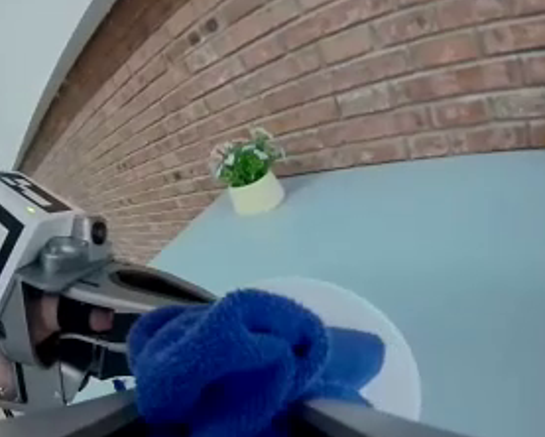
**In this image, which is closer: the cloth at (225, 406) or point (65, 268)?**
cloth at (225, 406)

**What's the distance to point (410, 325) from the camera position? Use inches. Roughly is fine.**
12

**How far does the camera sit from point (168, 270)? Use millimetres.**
657

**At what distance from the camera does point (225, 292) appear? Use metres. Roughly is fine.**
0.51

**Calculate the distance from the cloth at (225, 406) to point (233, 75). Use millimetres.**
779

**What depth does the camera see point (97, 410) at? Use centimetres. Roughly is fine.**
7

